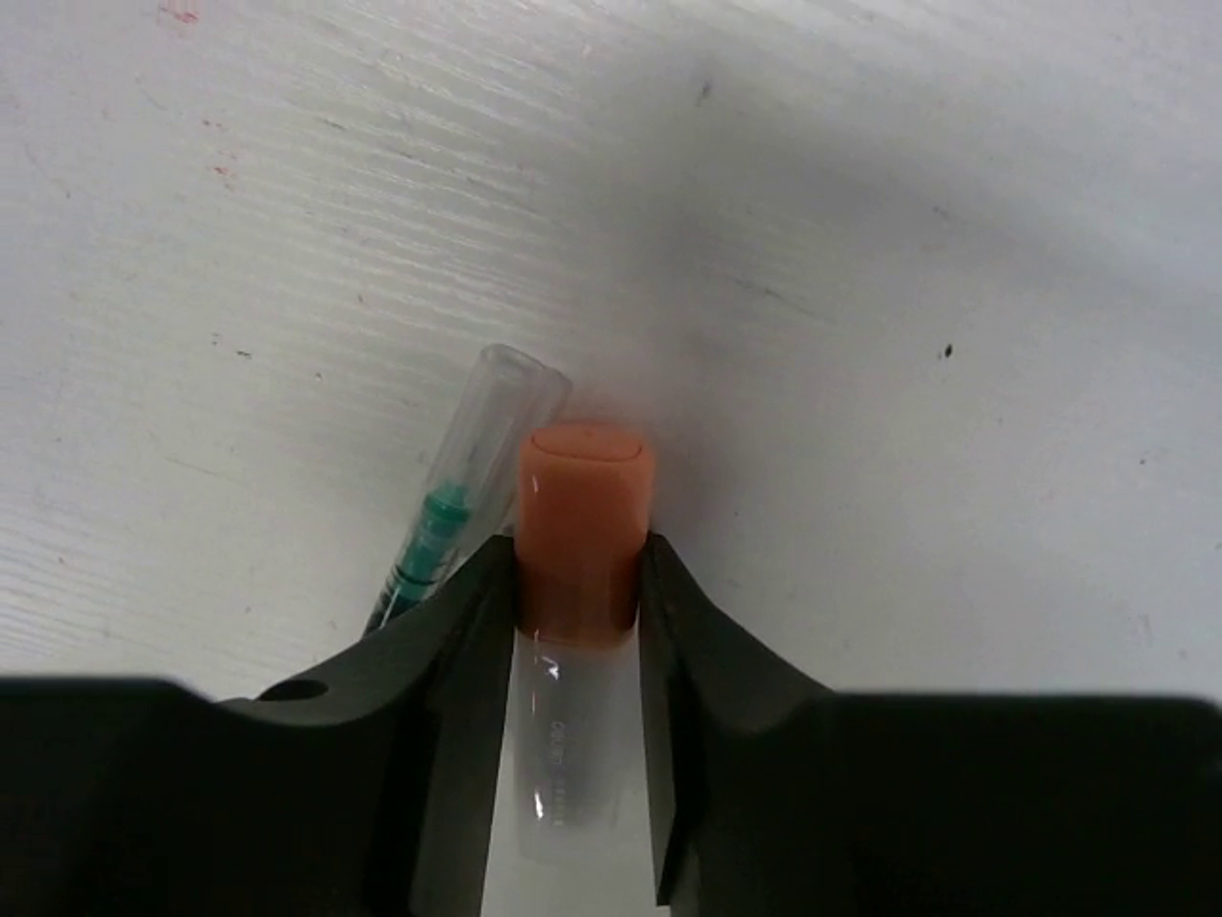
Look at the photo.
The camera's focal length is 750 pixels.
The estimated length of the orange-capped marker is forty-one millimetres.
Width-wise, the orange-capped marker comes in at twenty-two millimetres.
